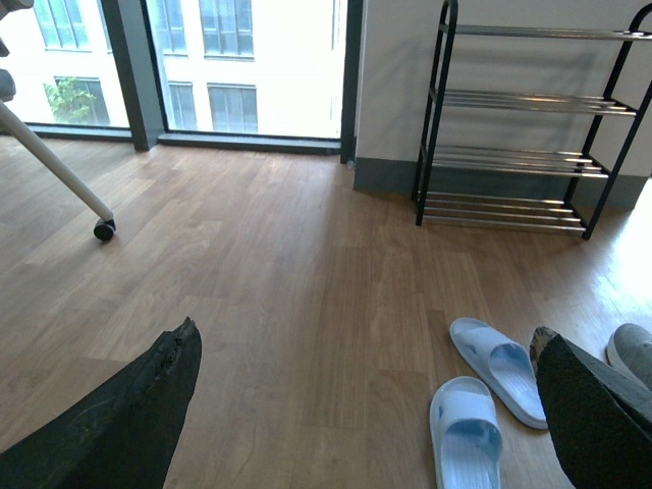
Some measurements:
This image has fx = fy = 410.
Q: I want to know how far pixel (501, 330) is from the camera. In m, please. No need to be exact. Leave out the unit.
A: 0.82
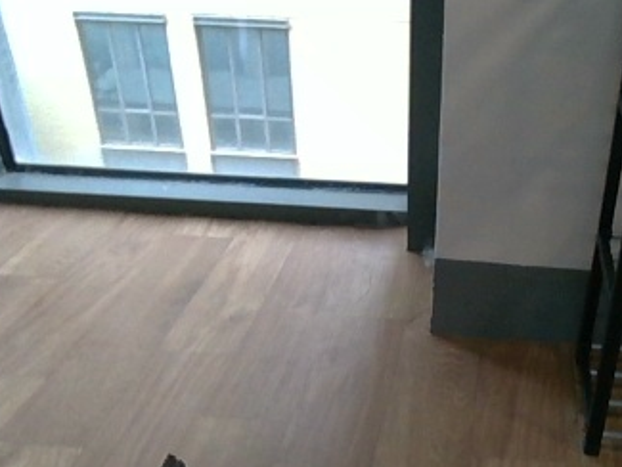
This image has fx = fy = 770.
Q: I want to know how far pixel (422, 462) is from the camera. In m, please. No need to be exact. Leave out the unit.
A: 0.80
